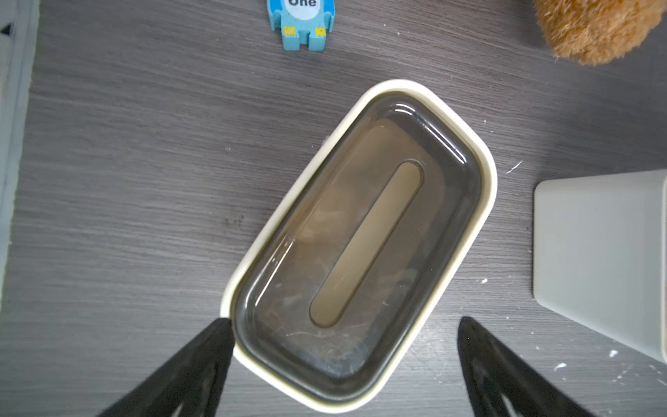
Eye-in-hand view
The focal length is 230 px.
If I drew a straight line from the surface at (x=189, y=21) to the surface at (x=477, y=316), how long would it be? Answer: Approximately 37.0 cm
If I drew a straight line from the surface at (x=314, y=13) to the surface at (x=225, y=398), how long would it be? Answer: Approximately 31.1 cm
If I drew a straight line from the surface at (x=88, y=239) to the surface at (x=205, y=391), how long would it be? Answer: Approximately 18.4 cm
